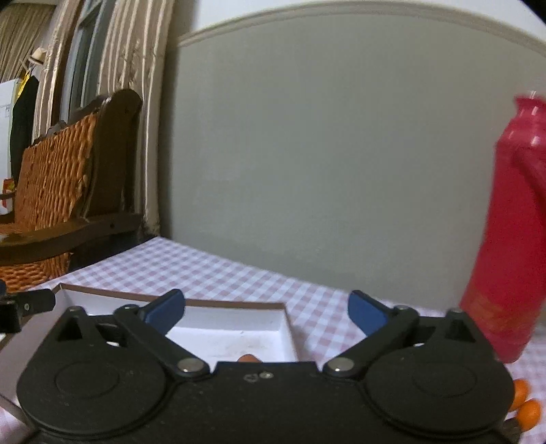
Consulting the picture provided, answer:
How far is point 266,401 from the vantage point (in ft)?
0.148

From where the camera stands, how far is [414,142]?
35.1cm

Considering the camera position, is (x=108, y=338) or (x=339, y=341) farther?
(x=339, y=341)

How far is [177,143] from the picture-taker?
23.55 inches

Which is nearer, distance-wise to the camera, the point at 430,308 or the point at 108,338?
the point at 108,338

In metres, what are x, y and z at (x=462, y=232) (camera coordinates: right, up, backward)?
(0.331, -0.002, -0.337)

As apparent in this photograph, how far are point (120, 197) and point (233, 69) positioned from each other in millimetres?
425

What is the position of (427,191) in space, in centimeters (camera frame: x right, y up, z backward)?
(26.5, 6.7, -35.8)

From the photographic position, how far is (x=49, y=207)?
614mm

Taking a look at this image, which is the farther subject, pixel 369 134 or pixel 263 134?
pixel 263 134

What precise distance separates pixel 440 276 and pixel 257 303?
1.068 feet

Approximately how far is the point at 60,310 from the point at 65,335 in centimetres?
30.9

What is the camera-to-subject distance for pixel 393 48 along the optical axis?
31.9 cm

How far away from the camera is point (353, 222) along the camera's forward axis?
43.4 cm

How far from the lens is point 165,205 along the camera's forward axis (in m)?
0.666

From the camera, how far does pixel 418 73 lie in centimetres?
31.3

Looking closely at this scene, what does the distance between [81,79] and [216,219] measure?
180.7 cm

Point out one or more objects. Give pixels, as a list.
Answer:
- red thermos (512,239)
